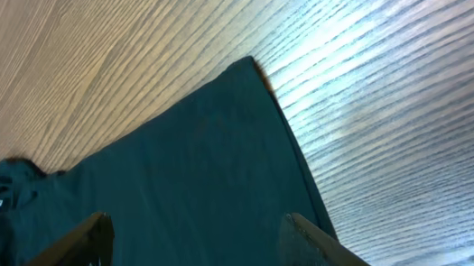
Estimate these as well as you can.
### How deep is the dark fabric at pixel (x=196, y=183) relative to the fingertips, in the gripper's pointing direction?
16.1 centimetres from the fingertips.

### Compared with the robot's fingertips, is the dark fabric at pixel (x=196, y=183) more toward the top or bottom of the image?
The dark fabric at pixel (x=196, y=183) is closer to the top edge than the robot's fingertips.

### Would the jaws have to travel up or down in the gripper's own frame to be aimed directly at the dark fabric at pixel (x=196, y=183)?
Move down.

